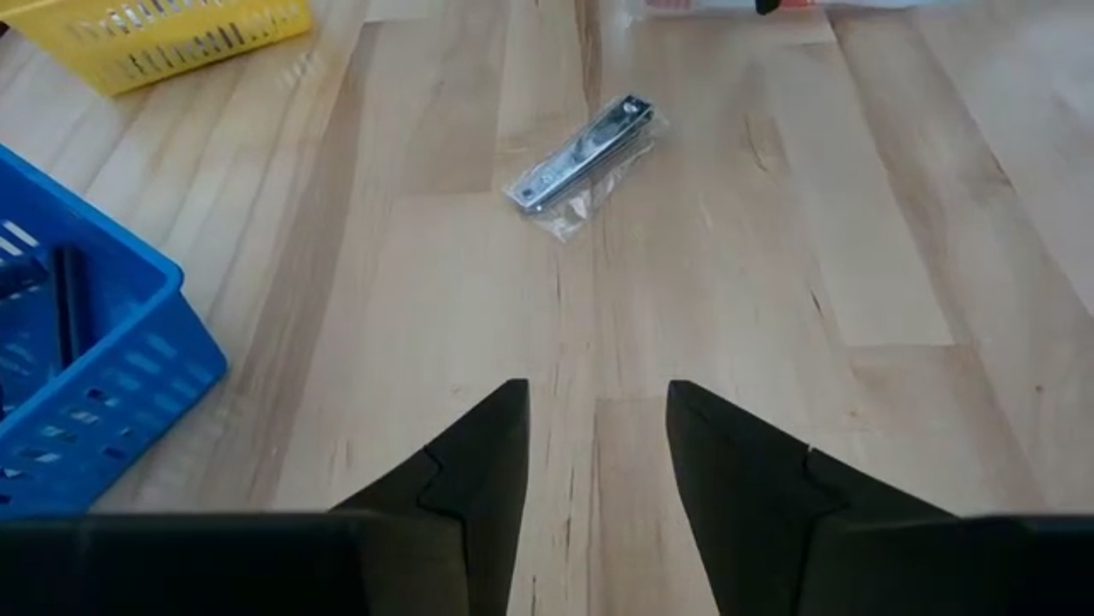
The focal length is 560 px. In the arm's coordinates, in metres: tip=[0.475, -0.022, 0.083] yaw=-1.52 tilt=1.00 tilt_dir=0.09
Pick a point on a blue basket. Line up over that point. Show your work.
Blue basket: pixel (93, 409)
Spot straight below the gripper: (602, 531)
Offset right in the image ≈ -0.153 m
Offset up in the image ≈ 0.027 m
Image right, in the arm's axes = (cos(yaw), sin(yaw)) = (cos(-1.52), sin(-1.52)) = (0.051, -0.999)
Image up, in the arm's axes = (-sin(yaw), cos(yaw)) = (0.999, 0.051)
Move = offset right · image right + offset up · image up = -0.153 · (0.051, -0.999) + 0.027 · (0.999, 0.051) = (0.019, 0.154) m
Target = tip + move = (0.475, -0.022) + (0.019, 0.154) = (0.494, 0.132) m
Distance to move = √(0.019² + 0.154²) = 0.155 m
Already lined up (within 0.02 m)? 0.155 ≥ 0.02, so no
